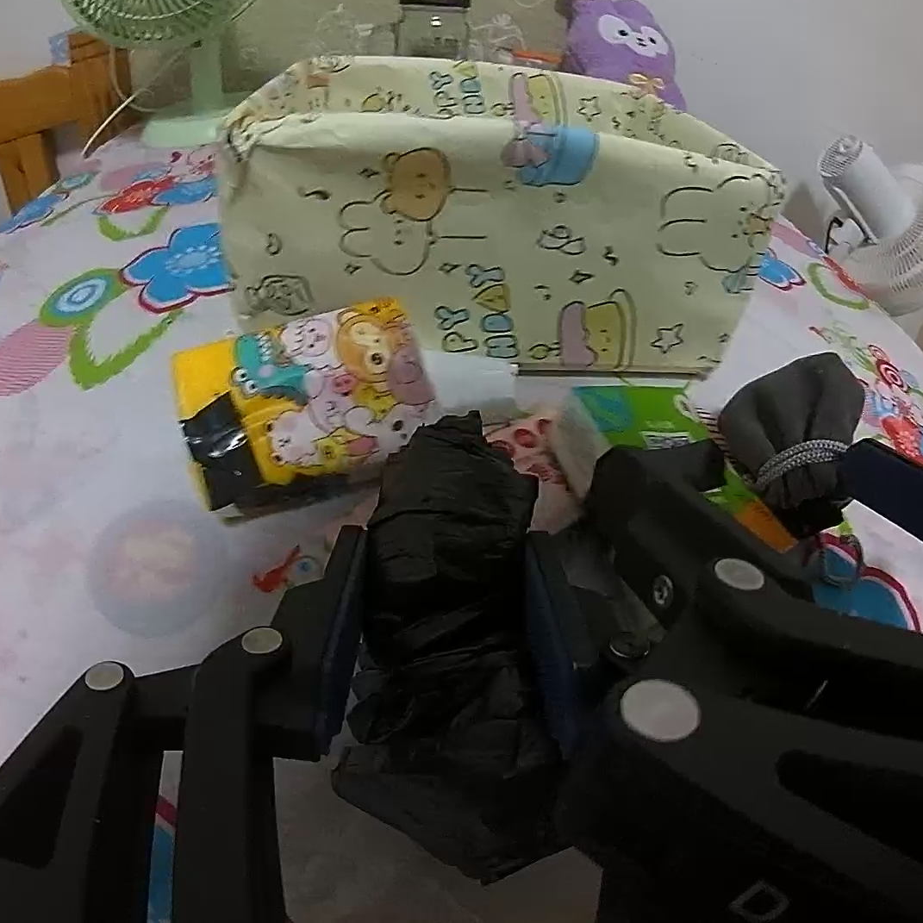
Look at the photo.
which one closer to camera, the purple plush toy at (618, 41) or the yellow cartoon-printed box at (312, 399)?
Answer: the yellow cartoon-printed box
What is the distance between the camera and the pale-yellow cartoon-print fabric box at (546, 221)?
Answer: about 16.0cm
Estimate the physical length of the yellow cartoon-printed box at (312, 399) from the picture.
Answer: about 7.2cm
